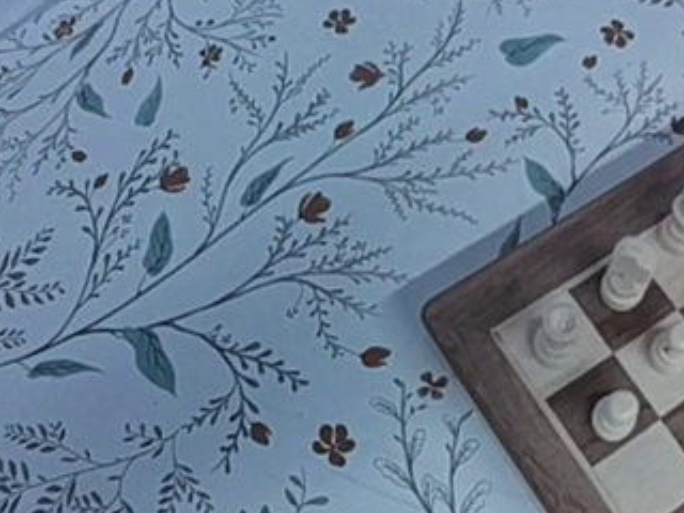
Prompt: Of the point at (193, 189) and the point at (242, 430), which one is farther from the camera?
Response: the point at (193, 189)

